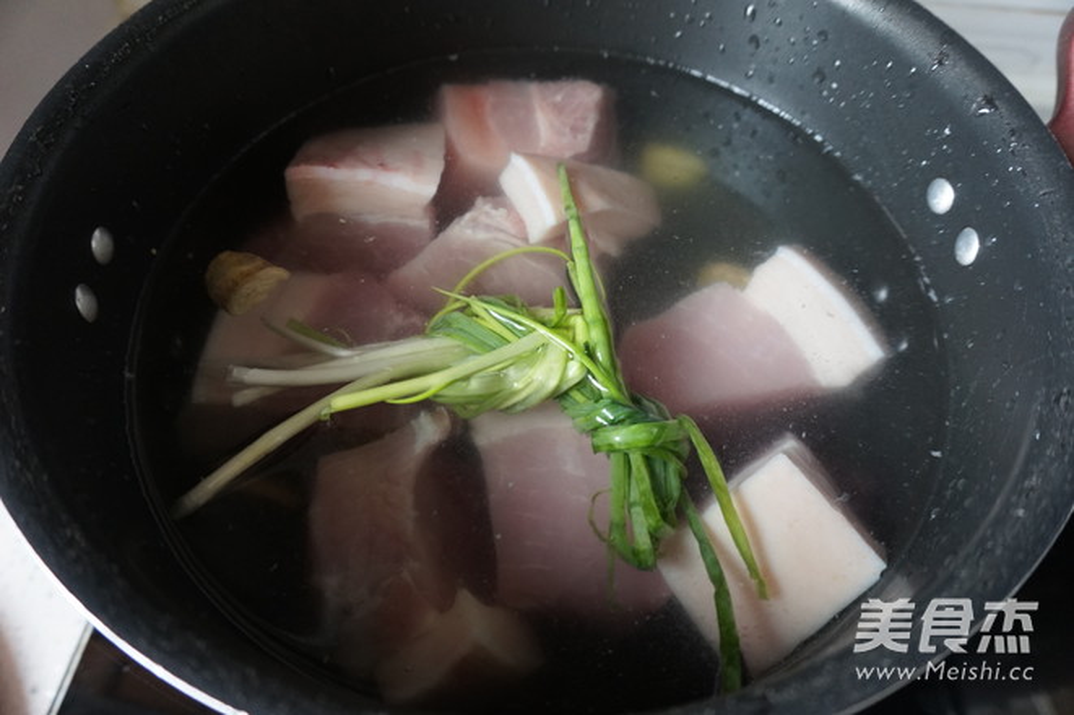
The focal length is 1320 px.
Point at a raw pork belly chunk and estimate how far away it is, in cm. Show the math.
Location: (408, 571)
Edges: (366, 444), (450, 691)
Apparent span = √((450 - 366)² + (691 - 444)²) = 261 px
Physical span ≈ 6.0 cm
Depth = focal length × physical span / apparent span = 1320 × 6.0 / 261 = 30.3 cm
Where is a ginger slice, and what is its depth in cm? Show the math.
Location: (241, 280)
Edges: (205, 285), (290, 273)
Apparent span = √((290 - 205)² + (285 - 273)²) = 86 px
Physical span ≈ 2.2 cm
Depth = focal length × physical span / apparent span = 1320 × 2.2 / 86 = 33.8 cm
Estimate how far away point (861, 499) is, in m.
0.321
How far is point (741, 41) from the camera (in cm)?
37.0
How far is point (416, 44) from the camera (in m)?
0.380
